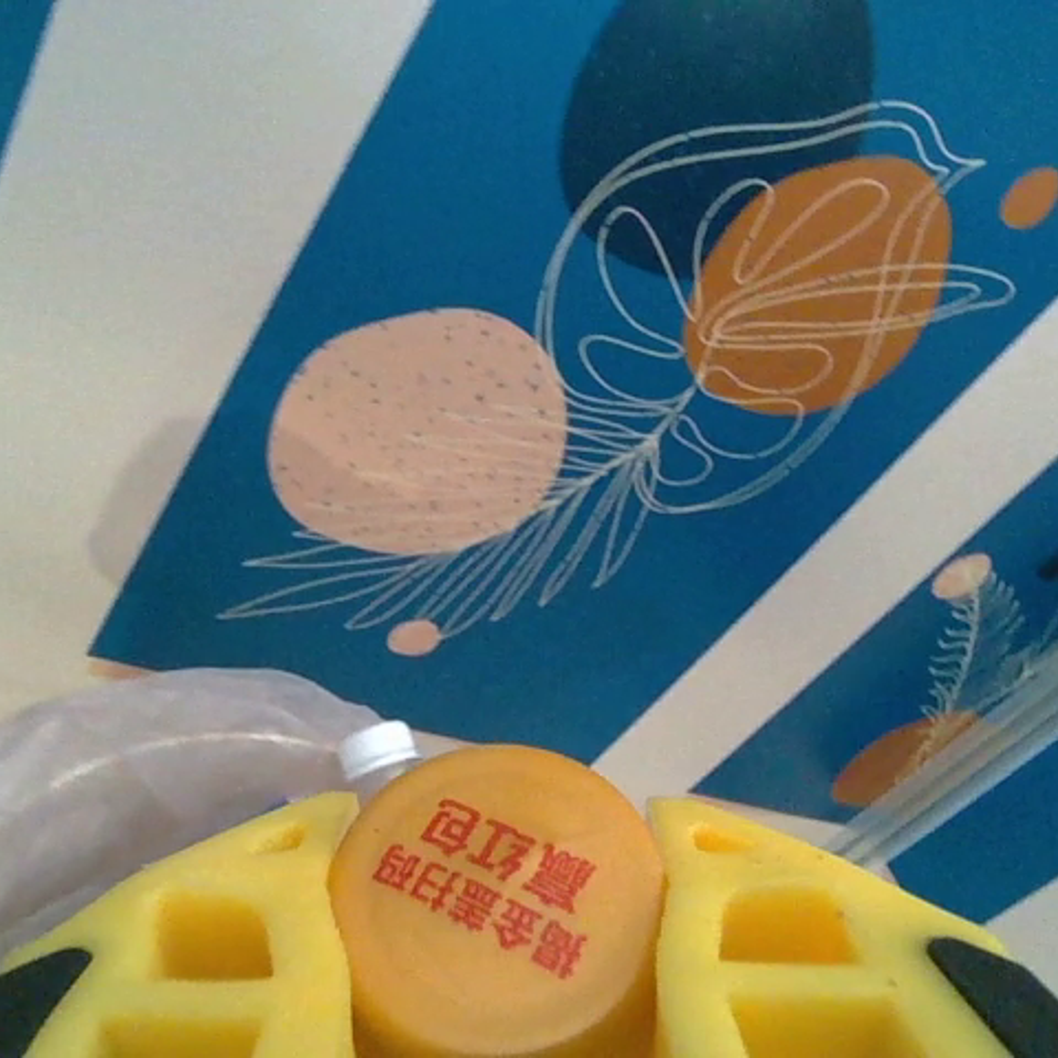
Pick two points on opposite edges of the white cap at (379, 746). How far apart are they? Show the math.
Real size ≈ 2.9 cm
Endpoints: (340, 760), (411, 736)
Size in pixels = √((411 − 340)² + (760 − 736)²) = 75 px
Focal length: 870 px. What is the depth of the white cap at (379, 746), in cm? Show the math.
Distance from the camera = focal length × real size ÷ size in pixels = 870 × 2.9 ÷ 75 = 33.6 cm
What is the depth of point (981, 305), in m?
0.53
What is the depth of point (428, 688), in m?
0.63
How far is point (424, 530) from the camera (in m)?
0.54
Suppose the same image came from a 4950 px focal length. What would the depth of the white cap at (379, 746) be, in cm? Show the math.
Distance from the camera = focal length × real size ÷ size in pixels = 4950 × 2.9 ÷ 75 = 191.4 cm
